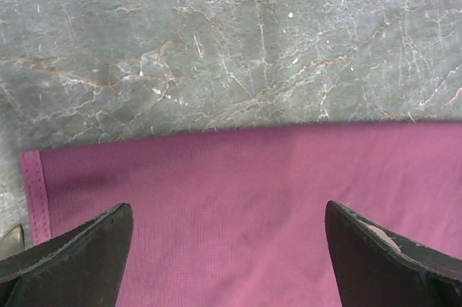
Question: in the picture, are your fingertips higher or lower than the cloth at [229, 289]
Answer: The fingertips are higher in the picture.

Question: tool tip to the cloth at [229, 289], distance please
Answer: About 94 mm from the cloth at [229, 289].

